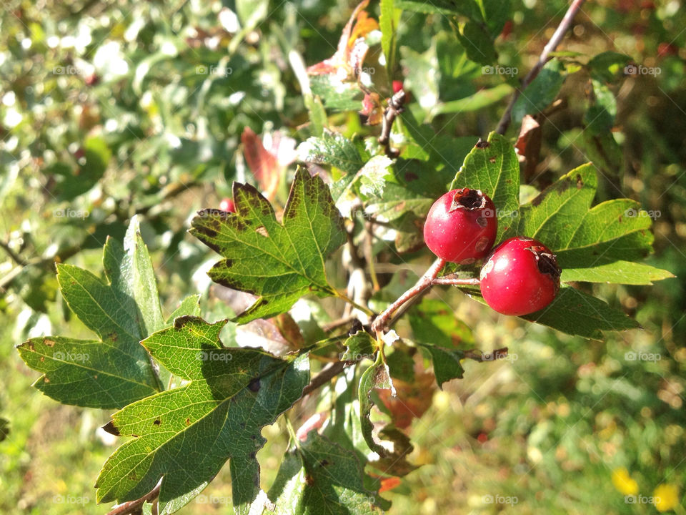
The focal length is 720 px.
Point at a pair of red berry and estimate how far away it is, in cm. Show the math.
Pixel: (505, 265)
Edge pixels: (434, 202), (549, 302)
Size in the image = √((549 - 434)² + (302 - 202)²) = 152 px
True size ≈ 1.8 cm
Distance = focal length · true size / size in the image = 720 · 1.8 / 152 = 8.5 cm
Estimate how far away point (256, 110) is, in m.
0.162
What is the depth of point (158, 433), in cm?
9.3
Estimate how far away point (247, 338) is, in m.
0.113
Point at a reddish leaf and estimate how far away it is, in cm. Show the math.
Pixel: (261, 163)
Edge pixels: (245, 128), (275, 194)
Size in the image = √((275 - 245)² + (194 - 128)²) = 72 px
True size ≈ 1.3 cm
Distance = focal length · true size / size in the image = 720 · 1.3 / 72 = 13.0 cm
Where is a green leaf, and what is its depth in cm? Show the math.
Pixel: (113, 327)
Edge pixels: (76, 404), (136, 218)
Size in the image = √((136 - 76)² + (404 - 218)²) = 195 px
True size ≈ 2.8 cm
Distance = focal length · true size / size in the image = 720 · 2.8 / 195 = 10.3 cm
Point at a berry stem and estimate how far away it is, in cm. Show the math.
Pixel: (408, 295)
Edge pixels: (371, 330), (444, 261)
Size in the image = √((444 - 371)² + (330 - 261)²) = 100 px
True size ≈ 1.3 cm
Distance = focal length · true size / size in the image = 720 · 1.3 / 100 = 9.4 cm
